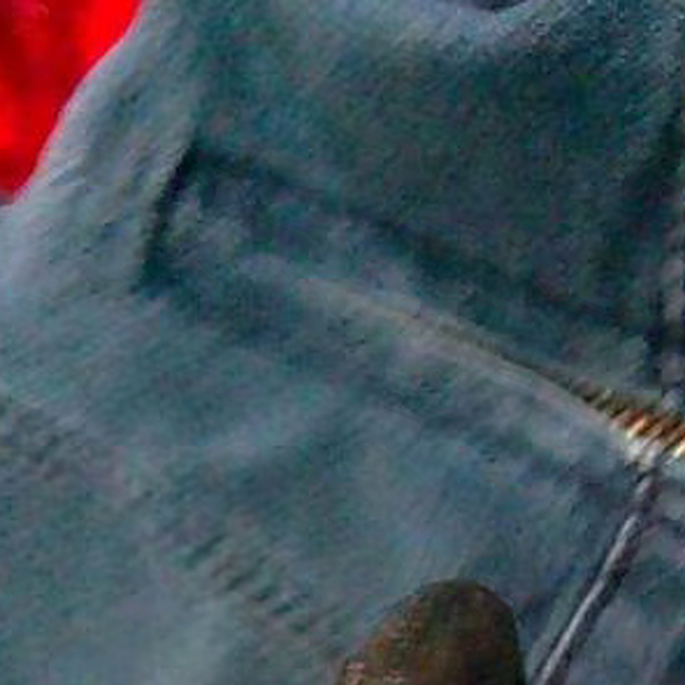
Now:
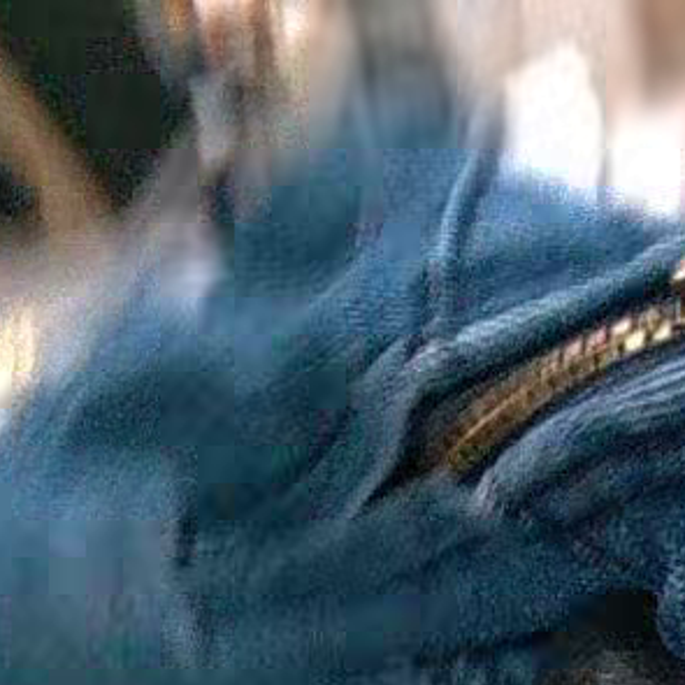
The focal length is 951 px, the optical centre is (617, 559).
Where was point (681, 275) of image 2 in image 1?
moved
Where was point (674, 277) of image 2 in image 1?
moved
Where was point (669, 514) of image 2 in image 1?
moved
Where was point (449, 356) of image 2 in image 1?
moved
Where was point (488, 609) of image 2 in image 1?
moved
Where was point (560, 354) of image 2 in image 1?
moved
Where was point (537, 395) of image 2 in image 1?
moved
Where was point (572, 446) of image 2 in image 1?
moved
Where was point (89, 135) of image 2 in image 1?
out of view
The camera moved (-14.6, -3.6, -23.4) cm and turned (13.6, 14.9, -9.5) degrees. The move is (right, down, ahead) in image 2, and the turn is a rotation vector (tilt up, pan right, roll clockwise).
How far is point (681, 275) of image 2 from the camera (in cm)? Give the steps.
Match in image 1: it moved, so can't triangulate
Depth ≈ 7.9 cm
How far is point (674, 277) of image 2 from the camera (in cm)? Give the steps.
Match in image 1: it moved, so can't triangulate
Depth ≈ 8.0 cm
